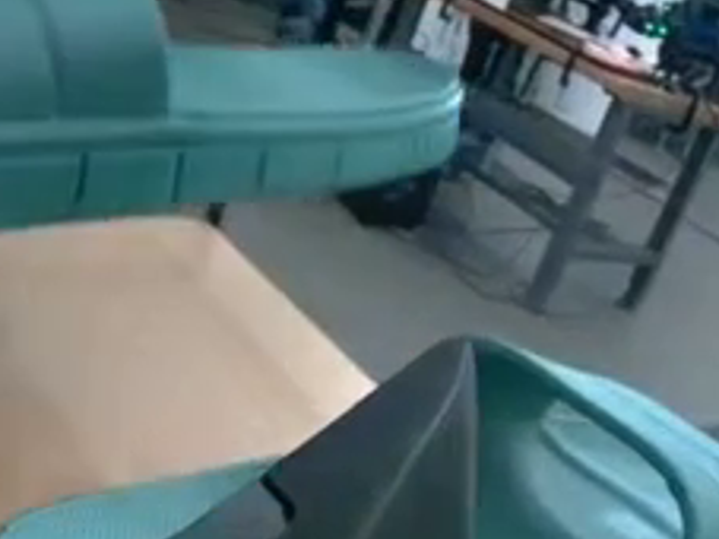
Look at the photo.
Comparing the spot at x=87, y=404 and the spot at x=530, y=156, the smaller distance from the camera belongs to the spot at x=87, y=404.
The spot at x=156, y=391 and the spot at x=188, y=169 sit about 9.1 centimetres from each other.
Of the spot at x=321, y=236 and the spot at x=188, y=169, the camera is closer to the spot at x=188, y=169.
Looking at the spot at x=156, y=391 and the spot at x=39, y=493, the one further back is the spot at x=156, y=391.
The distance from the camera to the spot at x=131, y=480 is 29.5 centimetres.
The straight-line distance between the spot at x=530, y=156 and the spot at x=131, y=480 is 330.9 centimetres.
